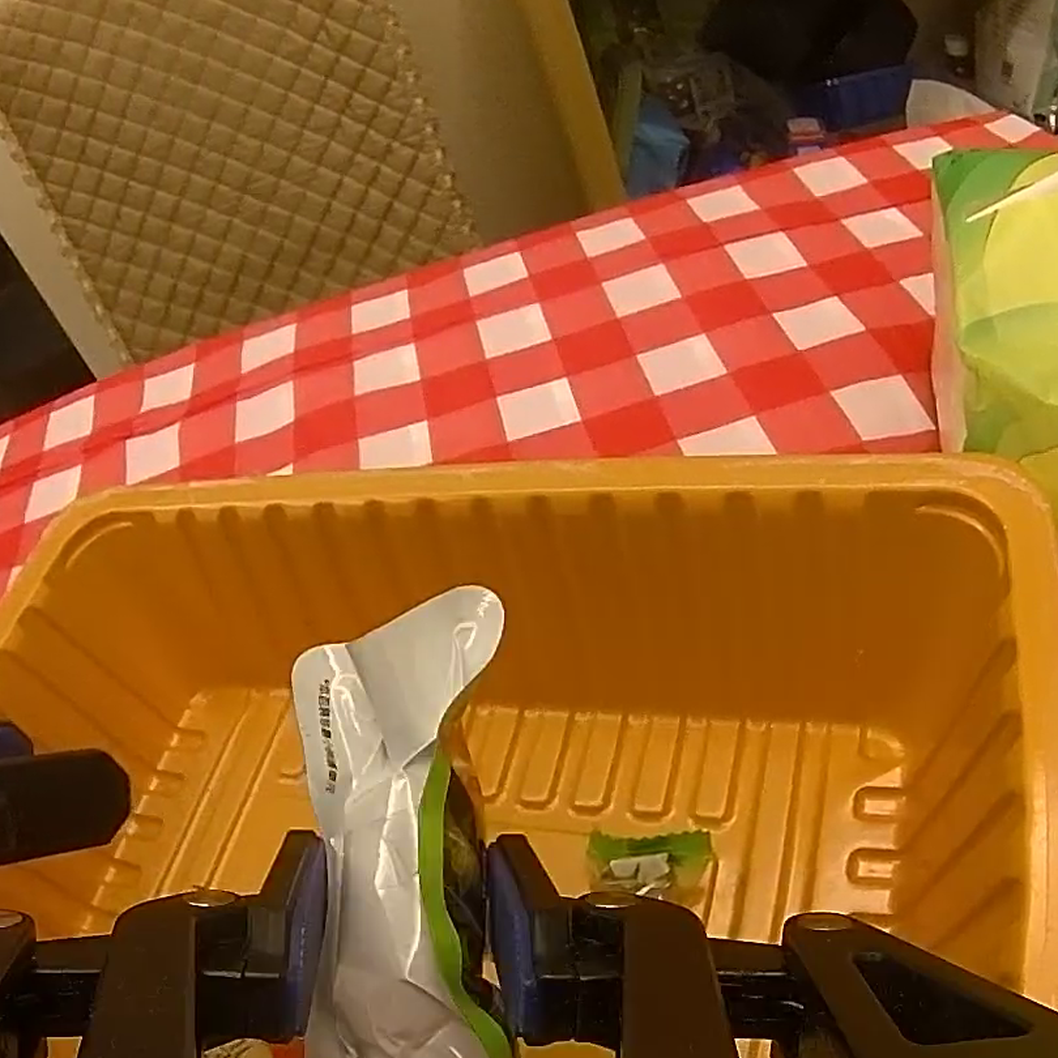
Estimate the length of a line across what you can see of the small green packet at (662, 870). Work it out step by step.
Real size ≈ 2.9 cm
Edges: (588, 870), (715, 870)
Apparent size = 715 - 588 = 127 px
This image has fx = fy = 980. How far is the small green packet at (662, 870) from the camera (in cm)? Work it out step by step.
Distance from the camera = focal length · real size / apparent size = 980 · 2.9 / 127 = 22.4 cm
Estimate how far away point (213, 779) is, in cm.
28.6
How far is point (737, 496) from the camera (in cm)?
20.0
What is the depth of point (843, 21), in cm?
83.9
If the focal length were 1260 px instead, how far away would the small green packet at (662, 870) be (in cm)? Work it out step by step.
Distance from the camera = focal length · real size / apparent size = 1260 · 2.9 / 127 = 28.8 cm
